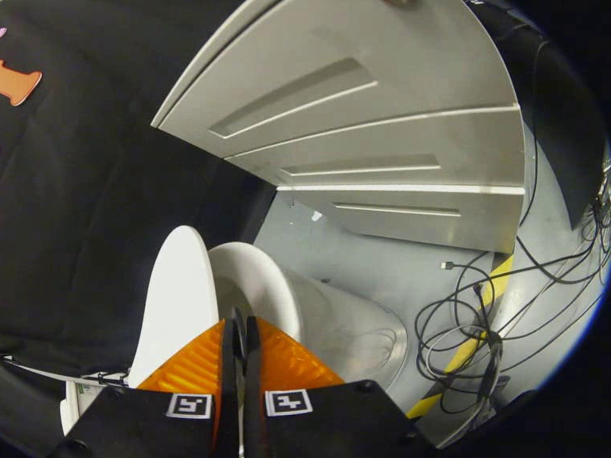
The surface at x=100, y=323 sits ninety-seven centimetres from the camera.
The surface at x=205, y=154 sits one hundred fourteen centimetres from the camera.
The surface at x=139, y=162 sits ninety-one centimetres from the camera.
